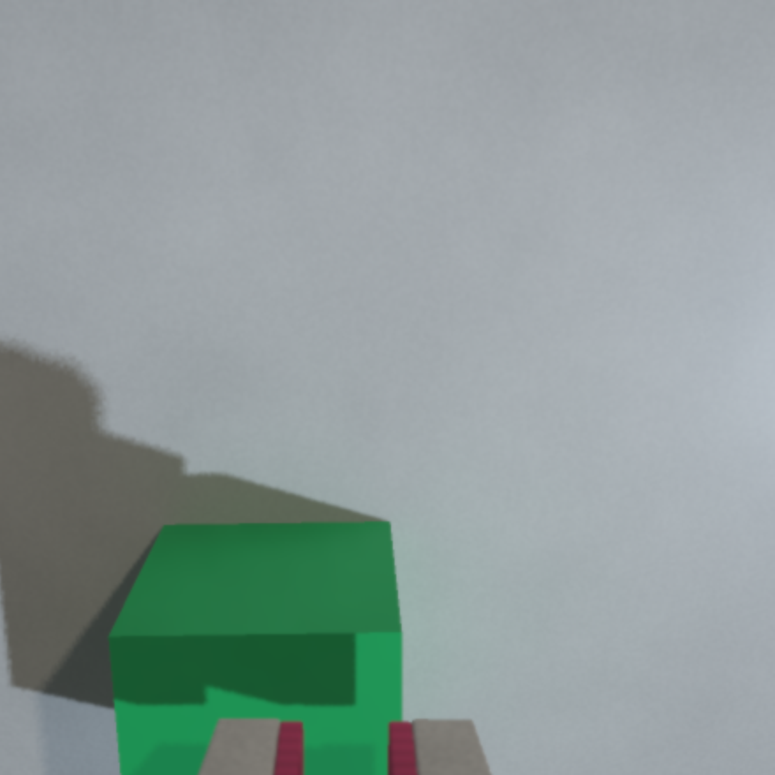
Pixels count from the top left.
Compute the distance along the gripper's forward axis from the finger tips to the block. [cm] 1.6
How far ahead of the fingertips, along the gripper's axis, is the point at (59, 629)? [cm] 5.0
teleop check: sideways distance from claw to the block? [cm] 1.0 left
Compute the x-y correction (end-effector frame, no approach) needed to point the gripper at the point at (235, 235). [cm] 1.5 left / 4.9 up
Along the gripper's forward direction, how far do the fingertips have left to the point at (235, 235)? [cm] 5.0
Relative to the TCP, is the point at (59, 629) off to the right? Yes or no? No
